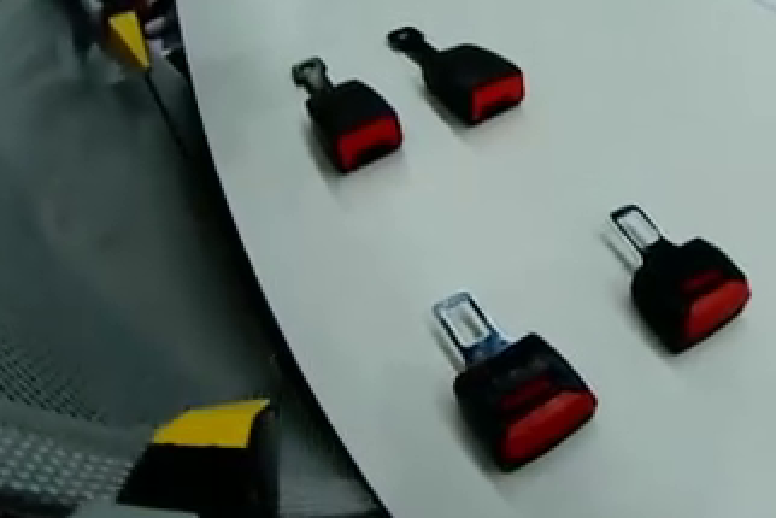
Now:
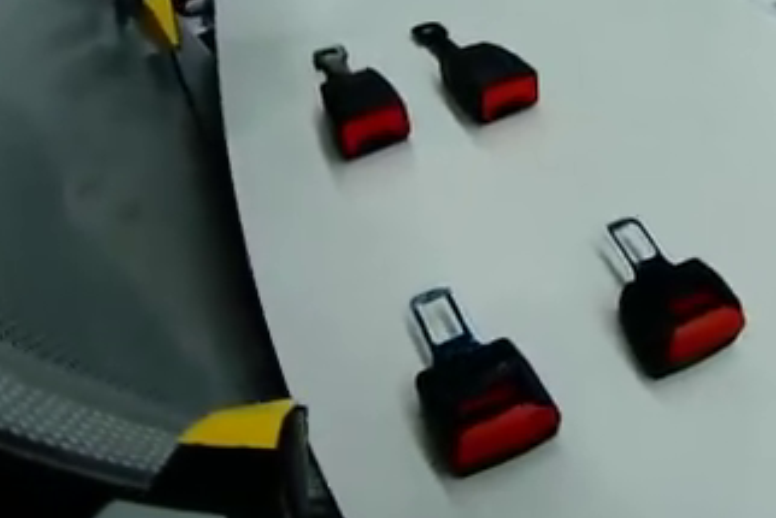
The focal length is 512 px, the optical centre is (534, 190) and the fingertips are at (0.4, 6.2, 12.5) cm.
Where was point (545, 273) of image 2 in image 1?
[555, 265]
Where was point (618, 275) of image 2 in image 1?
[626, 262]
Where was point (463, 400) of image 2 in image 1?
[503, 399]
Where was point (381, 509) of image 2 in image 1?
[437, 514]
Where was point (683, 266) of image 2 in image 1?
[687, 246]
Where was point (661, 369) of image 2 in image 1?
[679, 345]
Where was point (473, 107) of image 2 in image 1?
[461, 109]
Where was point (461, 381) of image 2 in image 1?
[497, 381]
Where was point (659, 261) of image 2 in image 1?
[663, 244]
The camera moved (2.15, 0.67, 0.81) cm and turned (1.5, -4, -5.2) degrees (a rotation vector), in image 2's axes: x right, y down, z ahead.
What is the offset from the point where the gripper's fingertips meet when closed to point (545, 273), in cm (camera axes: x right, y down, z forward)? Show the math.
In image 1: (555, 265)
Lens distortion: small
Without the rotation = (555, 265) rotated by (-1.5, 4, 5.2) degrees = (584, 282)
Shift in x = 584 - 545 = 39 px
Pixels from centre = 584 - 534 = 50 px
Depth = (focal length * move right - pixels from centre * move ahead) / shift = (512 * 2.15 - 50 * 0.81) / 39 = (1100.8 - 40.5) / 39 = 1060.3 / 39 = 27.2 cm
Right of the camera = (x - centre x) * depth / focal length = (545 - 534) * 27.2 / 512 = 0.6 cm
Down from the camera = (y - centre y) * depth / focal length = (273 - 190) * 27.2 / 512 = 4.4 cm
From the fingertips = (right, down, depth) - fingertips = (0.6, 4.4, 27.2) - (0.4, 6.2, 12.5) = (0.2, -1.8, 14.7) cm
Would closing now pinch that exact spot? no
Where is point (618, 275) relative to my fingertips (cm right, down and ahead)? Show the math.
In image 1: (626, 262)
Lens distortion: small
Without the rotation = (626, 262) rotated by (-1.5, 4, 5.2) degrees = (656, 287)
Shift in x = 656 - 618 = 38 px
Pixels from centre = 656 - 534 = 122 px
Depth = (focal length * move right - pixels from centre * move ahead) / shift = (512 * 2.15 - 122 * 0.81) / 38 = (1100.8 - 98.82) / 38 = 1001.98 / 38 = 26.4 cm
Right of the camera ~ 4.4 cm
Down from the camera ~ 4.5 cm
From the fingertips = (right, down, depth) - fingertips = (4.4, 4.5, 26.4) - (0.4, 6.2, 12.5) = (4.0, -1.7, 13.9) cm
Would closing now pinch that exact spot? no
